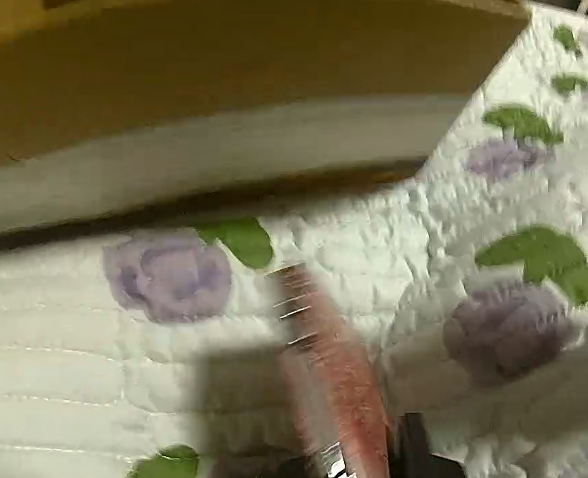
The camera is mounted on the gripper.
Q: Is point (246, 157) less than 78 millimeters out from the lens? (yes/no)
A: no
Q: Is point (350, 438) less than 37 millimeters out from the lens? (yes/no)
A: no
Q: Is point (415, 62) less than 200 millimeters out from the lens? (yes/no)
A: yes
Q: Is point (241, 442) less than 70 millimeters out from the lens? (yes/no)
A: no
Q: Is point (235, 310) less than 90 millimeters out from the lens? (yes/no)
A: no
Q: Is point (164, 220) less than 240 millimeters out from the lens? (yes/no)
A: yes
